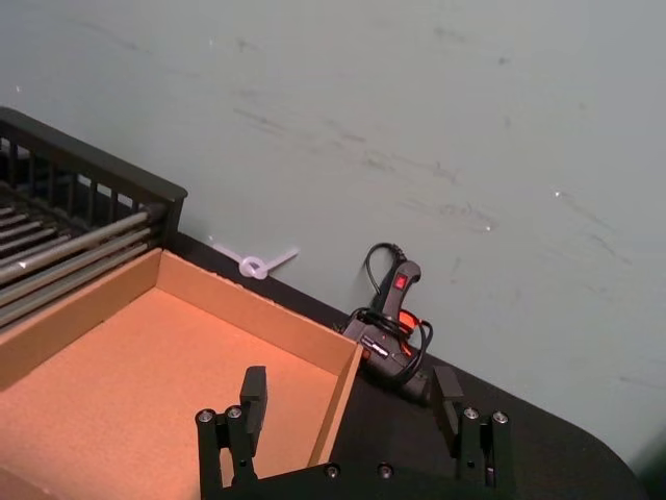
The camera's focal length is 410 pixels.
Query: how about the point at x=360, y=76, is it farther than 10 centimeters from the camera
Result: Yes.
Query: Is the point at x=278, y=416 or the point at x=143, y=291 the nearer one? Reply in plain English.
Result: The point at x=278, y=416 is in front.
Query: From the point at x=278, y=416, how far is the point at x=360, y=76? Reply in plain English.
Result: That's roughly 28.9 centimeters.
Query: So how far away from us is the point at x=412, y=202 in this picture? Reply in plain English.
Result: 38.3 centimeters, roughly.
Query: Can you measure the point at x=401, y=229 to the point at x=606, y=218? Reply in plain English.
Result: 17.3 centimeters
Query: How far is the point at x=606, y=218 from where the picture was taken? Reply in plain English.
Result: Close to 33.9 centimeters.
